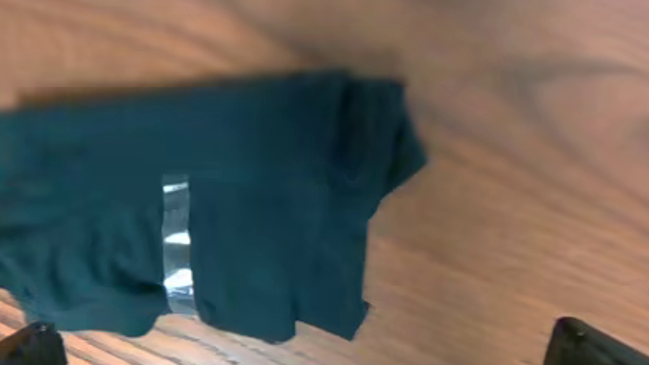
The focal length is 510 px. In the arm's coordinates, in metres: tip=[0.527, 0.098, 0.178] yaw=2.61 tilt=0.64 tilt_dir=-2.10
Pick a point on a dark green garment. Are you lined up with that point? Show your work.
Dark green garment: pixel (292, 146)
Going straight down, the gripper lands at: (291, 293)
Offset right in the picture ≈ 0.001 m
Offset up in the picture ≈ 0.078 m
Picture right, in the arm's axes = (cos(yaw), sin(yaw)) = (cos(2.61), sin(2.61)) = (-0.862, 0.507)
Picture up, in the arm's axes = (-sin(yaw), cos(yaw)) = (-0.507, -0.862)
Move = offset right × picture right + offset up × picture up = 0.001 × (-0.862, 0.507) + 0.078 × (-0.507, -0.862) = (-0.040, -0.067) m
New position = tip + move = (0.527, 0.098) + (-0.040, -0.067) = (0.487, 0.031) m
Length of the move = √((-0.040)² + (-0.067)²) = 0.078 m
Lined up (within 0.02 m)? 0.078 ≥ 0.02, so no
